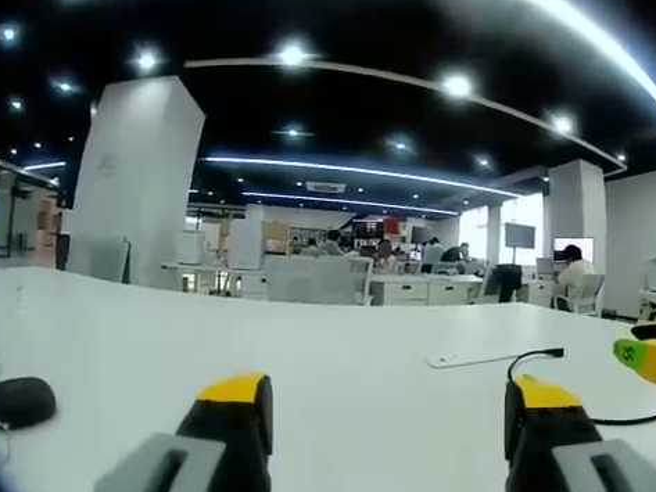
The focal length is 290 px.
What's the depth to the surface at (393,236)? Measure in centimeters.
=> 548.3 cm
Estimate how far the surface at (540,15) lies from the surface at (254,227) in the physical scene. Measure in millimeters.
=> 2977 mm
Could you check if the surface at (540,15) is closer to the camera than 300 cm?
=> yep
